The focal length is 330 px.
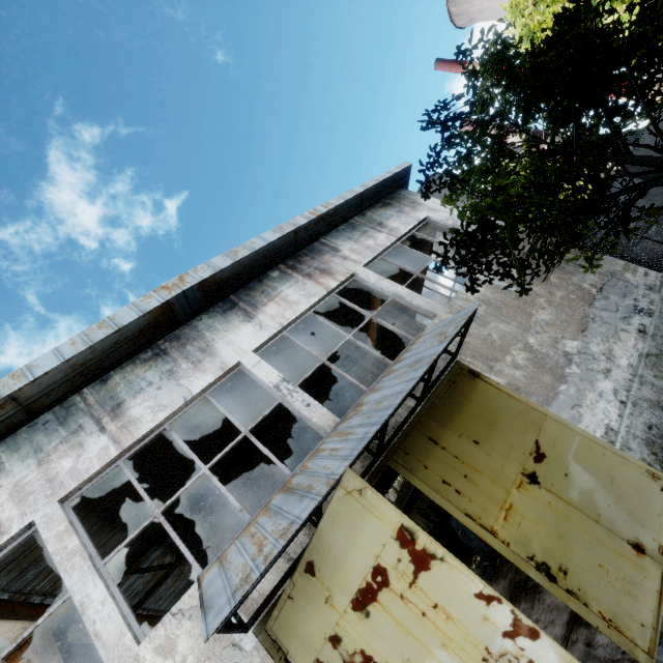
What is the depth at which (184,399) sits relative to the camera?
21.8 feet

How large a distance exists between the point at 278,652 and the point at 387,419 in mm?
3172

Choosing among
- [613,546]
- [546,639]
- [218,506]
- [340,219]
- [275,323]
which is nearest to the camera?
[546,639]

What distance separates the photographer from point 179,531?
12.8 metres

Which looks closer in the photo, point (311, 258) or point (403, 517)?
point (403, 517)

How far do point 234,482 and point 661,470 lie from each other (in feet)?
45.7

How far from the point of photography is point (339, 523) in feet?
11.6

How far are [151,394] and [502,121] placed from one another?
8.67 meters

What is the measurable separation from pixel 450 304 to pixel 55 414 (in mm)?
8929

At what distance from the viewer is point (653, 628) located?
4.27 metres

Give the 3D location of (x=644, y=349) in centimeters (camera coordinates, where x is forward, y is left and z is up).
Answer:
(738, -698, -40)

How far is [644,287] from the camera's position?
8.79m

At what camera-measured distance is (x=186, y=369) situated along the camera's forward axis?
7.15m

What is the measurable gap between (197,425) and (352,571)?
844cm

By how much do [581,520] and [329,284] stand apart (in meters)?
6.93

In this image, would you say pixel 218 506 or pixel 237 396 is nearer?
pixel 237 396

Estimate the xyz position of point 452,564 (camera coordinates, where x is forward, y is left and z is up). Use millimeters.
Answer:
(2902, -1057, -2036)

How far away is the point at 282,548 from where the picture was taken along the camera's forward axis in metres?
3.52

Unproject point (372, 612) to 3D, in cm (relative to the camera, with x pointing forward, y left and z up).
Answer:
(339, -42, -288)

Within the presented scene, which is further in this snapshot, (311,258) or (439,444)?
(311,258)

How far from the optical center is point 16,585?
26.2 ft

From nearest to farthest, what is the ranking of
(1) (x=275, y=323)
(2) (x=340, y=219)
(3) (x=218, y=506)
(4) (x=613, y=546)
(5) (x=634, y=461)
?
(4) (x=613, y=546)
(5) (x=634, y=461)
(1) (x=275, y=323)
(2) (x=340, y=219)
(3) (x=218, y=506)

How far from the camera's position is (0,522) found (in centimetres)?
520
